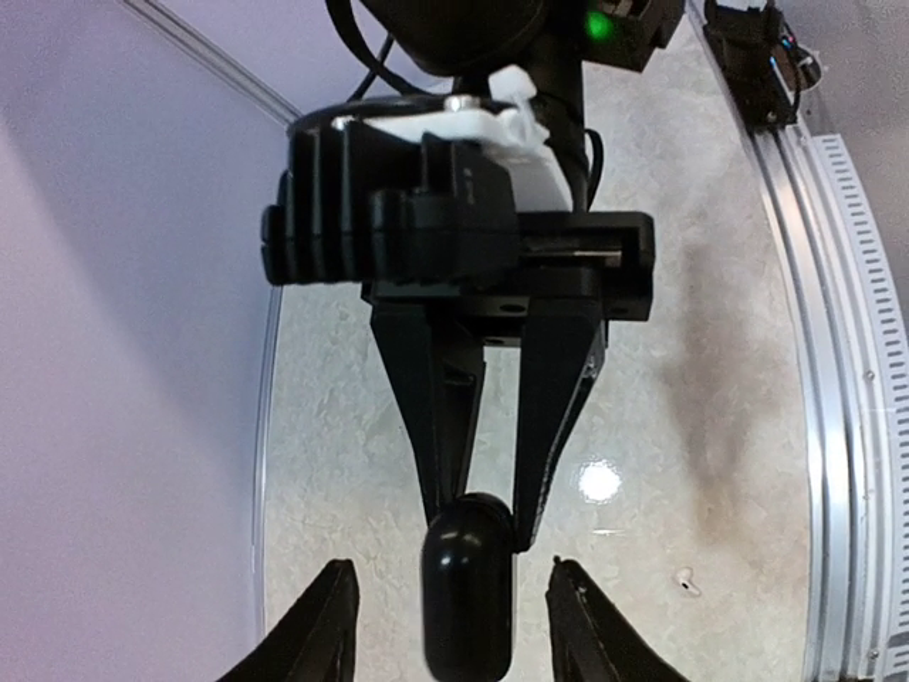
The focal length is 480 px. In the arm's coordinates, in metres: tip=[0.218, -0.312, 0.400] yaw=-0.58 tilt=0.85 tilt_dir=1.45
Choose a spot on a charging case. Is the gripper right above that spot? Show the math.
Charging case: at (467, 598)
Spot straight below the gripper: (639, 498)
Gap right in the picture ~ -0.012 m
Gap up in the picture ~ -0.011 m
Picture right, in the arm's axes = (cos(yaw), sin(yaw)) = (cos(-0.58), sin(-0.58)) = (0.836, -0.548)
Picture up, in the arm's axes = (-sin(yaw), cos(yaw)) = (0.548, 0.836)
Move = gap right * picture right + gap up * picture up = -0.012 * (0.836, -0.548) + (-0.011) * (0.548, 0.836) = (-0.016, -0.003) m
Goal = tip + move = (0.218, -0.312) + (-0.016, -0.003) = (0.202, -0.315) m
Length of the move = sqrt((-0.016)**2 + (-0.003)**2) = 0.016 m
Lined up (within 0.02 m)? 0.016 < 0.02, so yes
